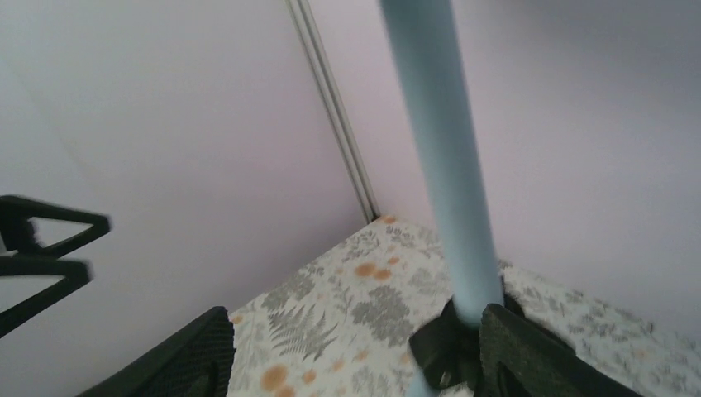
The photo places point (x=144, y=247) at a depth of sixty-one centimetres.
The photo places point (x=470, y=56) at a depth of forty-two centimetres.
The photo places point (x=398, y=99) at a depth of fifty-eight centimetres.
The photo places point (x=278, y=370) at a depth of fifty-one centimetres.
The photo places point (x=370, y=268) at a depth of sixty-five centimetres.
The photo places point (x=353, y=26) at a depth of fifty-seven centimetres.
